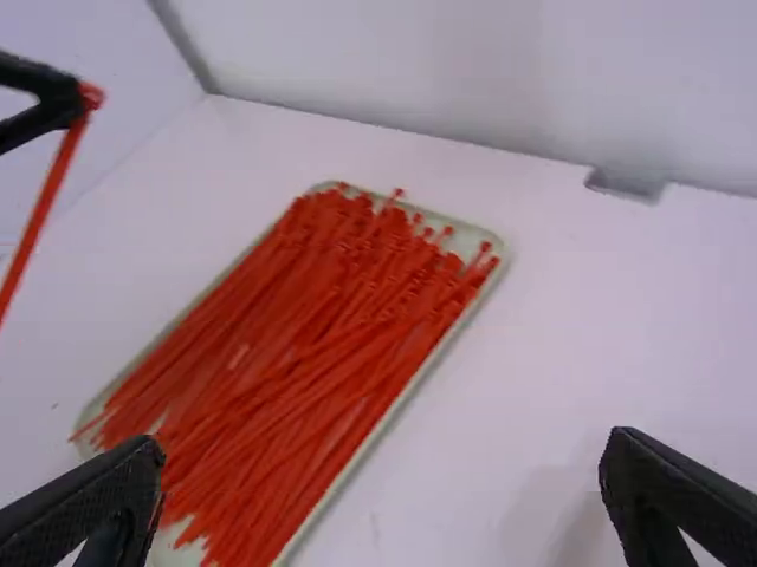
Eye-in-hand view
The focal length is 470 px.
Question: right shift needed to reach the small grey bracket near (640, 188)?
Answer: yes

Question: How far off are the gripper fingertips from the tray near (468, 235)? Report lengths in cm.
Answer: roughly 36.3 cm

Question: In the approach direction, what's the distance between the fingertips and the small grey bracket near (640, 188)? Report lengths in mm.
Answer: roughly 352 mm

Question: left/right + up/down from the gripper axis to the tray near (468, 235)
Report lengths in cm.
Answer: right: 8.1 cm, down: 7.3 cm

